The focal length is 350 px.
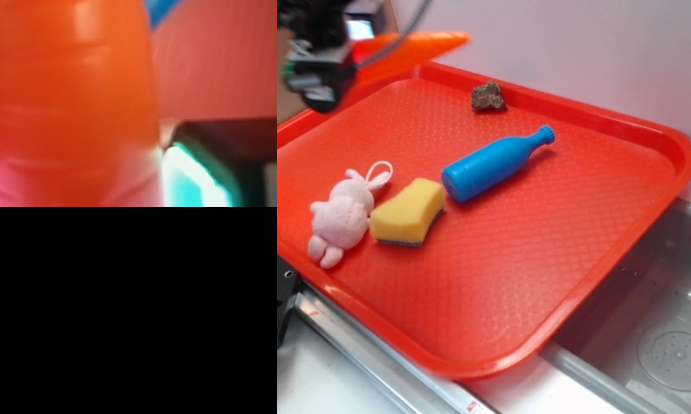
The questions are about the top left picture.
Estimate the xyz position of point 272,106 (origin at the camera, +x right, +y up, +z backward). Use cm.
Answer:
(9.2, -0.2, -25.5)

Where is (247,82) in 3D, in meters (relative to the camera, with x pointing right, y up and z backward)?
(0.073, 0.014, -0.245)

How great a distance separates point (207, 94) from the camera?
0.238 meters

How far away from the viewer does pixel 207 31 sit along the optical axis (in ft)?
0.745

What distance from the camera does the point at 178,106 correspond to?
23.5 centimetres

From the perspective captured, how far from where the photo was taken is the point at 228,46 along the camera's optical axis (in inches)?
9.21

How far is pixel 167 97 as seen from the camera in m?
0.230

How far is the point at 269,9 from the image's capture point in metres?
0.236

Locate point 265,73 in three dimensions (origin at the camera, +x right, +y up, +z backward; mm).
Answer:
(86, 20, -247)

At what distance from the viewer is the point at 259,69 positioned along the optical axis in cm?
24.5

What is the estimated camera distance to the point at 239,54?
238 millimetres

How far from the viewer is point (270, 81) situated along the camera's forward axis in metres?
0.250
